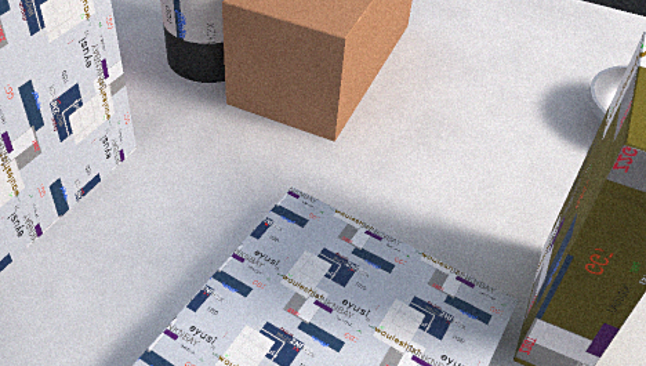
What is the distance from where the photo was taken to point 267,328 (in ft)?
1.223

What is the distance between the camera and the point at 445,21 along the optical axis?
636mm

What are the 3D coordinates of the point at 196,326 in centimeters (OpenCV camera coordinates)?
(-6.9, 7.8, 37.0)

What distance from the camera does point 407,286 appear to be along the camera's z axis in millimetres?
397

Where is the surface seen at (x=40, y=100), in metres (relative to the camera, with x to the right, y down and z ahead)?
(-0.164, -0.048, 0.381)

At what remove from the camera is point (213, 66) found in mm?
540

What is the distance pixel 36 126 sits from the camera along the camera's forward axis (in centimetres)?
38.7

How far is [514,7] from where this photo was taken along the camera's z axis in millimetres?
661

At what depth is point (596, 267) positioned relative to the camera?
32.1 cm

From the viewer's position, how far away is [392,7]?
54.0cm

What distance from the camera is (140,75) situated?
552 millimetres
